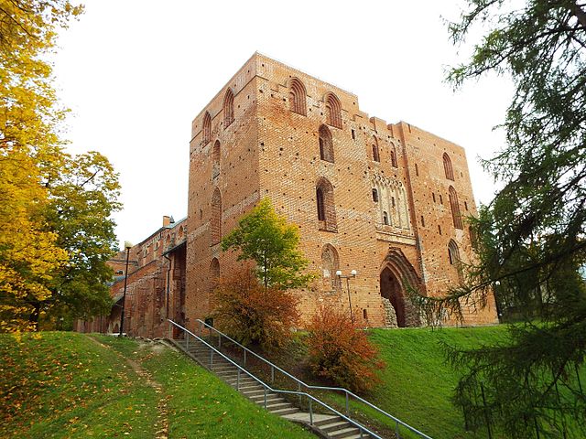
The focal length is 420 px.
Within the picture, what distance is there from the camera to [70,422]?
360 inches

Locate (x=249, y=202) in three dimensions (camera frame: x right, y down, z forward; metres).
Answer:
(-2.17, -0.85, 21.12)

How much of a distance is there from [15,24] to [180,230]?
31402 mm

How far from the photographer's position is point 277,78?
23.6m

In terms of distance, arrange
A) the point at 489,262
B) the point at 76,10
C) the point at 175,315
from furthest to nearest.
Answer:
the point at 175,315, the point at 489,262, the point at 76,10

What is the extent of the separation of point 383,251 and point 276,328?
13.5 meters

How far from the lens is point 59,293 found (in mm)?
16875

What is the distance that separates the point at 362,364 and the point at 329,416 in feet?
9.43

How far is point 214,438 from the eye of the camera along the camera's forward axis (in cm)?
814

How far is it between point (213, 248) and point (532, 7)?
19.8m

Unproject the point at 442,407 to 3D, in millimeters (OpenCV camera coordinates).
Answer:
(4764, 5988, 13445)

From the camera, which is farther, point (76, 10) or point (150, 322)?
point (150, 322)

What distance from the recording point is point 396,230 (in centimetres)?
2755

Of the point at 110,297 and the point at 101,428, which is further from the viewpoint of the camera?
the point at 110,297

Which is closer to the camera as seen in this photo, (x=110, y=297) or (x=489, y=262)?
(x=489, y=262)

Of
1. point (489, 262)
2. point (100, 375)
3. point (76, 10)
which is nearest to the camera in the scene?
point (76, 10)

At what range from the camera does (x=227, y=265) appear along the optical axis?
21.7 m

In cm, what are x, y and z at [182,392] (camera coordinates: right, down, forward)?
(-280, 441, 1073)

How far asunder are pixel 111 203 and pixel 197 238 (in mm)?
7688

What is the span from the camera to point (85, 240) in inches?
694

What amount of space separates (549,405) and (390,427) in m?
5.86

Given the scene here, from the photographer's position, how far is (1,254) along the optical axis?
939 centimetres

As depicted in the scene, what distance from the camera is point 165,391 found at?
11.0 m
